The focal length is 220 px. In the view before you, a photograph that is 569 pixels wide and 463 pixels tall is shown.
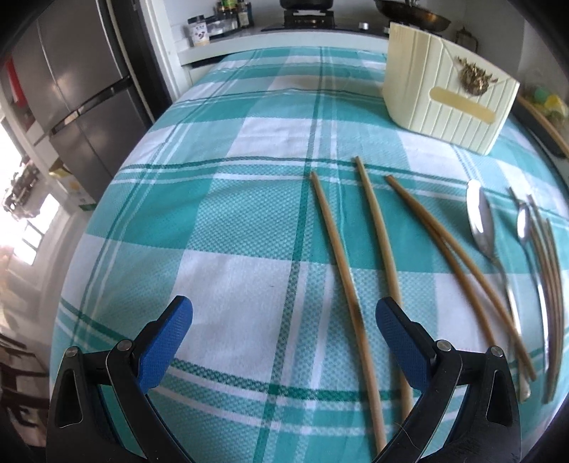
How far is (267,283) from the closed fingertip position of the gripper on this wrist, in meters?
0.011

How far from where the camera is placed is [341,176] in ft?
0.569

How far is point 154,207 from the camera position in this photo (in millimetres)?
175

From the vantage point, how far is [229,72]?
364 mm

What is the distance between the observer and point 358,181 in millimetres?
169

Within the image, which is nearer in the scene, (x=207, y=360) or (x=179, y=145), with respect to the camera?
(x=207, y=360)

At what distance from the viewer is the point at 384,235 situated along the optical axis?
13.8cm

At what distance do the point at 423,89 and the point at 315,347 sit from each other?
25.6 cm

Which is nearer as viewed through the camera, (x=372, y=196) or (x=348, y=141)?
(x=372, y=196)

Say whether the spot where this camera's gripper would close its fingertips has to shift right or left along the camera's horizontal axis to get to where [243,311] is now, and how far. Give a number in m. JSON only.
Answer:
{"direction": "left", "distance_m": 0.023}

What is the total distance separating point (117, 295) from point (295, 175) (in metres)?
0.177

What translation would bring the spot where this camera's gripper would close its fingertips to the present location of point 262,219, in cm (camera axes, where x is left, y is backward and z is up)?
(1.4, -2.6, 4.7)

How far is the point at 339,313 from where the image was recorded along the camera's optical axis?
11.8cm

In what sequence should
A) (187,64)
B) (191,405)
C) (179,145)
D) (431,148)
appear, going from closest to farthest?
(191,405) → (431,148) → (179,145) → (187,64)

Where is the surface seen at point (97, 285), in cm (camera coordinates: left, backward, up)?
(16.1, -13.8, -4.3)

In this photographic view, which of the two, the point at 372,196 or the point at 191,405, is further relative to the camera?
the point at 372,196

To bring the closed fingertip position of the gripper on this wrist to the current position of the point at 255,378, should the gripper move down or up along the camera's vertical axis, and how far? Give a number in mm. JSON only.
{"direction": "down", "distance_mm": 44}

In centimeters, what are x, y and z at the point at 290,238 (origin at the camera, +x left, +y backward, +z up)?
(-0.5, -14.6, -0.2)

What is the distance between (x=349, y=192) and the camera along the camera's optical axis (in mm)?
163

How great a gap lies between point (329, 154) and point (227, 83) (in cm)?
28.1

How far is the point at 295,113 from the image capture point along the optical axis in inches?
9.15

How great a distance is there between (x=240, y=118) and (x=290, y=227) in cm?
17.2

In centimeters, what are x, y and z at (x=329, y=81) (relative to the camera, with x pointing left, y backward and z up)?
(-7.7, -29.1, 25.5)

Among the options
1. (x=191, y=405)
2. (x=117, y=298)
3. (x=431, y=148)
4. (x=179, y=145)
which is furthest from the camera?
(x=179, y=145)

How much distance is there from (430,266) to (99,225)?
301mm

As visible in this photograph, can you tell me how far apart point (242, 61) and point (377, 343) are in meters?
0.594

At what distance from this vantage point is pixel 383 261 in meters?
0.132
